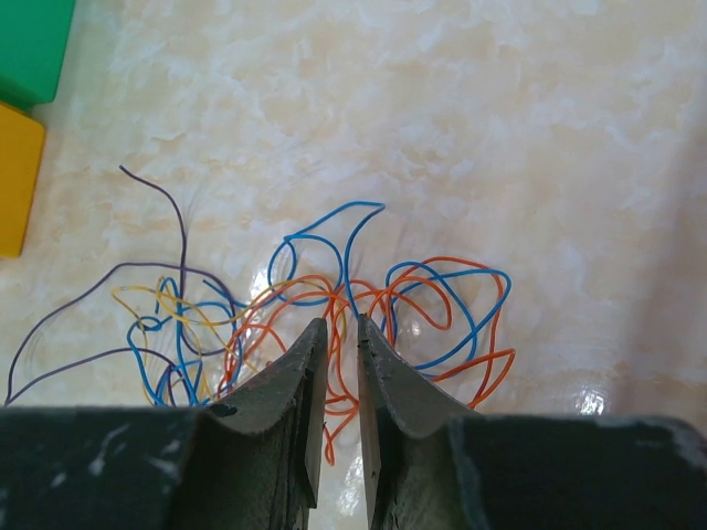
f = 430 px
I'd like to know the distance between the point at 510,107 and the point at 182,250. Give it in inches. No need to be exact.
Around 8 inches

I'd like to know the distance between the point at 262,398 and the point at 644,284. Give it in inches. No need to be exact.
Around 8 inches

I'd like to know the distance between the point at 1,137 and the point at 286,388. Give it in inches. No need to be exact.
Around 13 inches

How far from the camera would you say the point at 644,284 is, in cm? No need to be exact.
Around 20 centimetres

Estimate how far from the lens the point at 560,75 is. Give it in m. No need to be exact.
Around 0.23 metres

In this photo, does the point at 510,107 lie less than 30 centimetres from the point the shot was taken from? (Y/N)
Y

